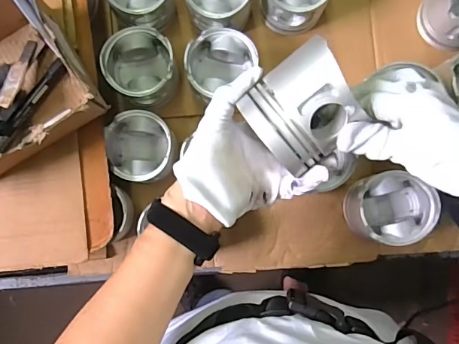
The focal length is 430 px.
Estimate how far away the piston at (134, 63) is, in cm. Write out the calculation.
Endpoints: (140, 26), (140, 108)
Real size: about 11.0 cm
Size in the image = 108 - 26 = 82 px
Distance = focal length * real size / size in the image = 430 * 11.0 / 82 = 57.7 cm
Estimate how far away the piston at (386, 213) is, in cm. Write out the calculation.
Endpoints: (343, 208), (441, 208)
Real size: about 13.0 cm
Size in the image = 441 - 343 = 98 px
Distance = focal length * real size / size in the image = 430 * 13.0 / 98 = 57.0 cm
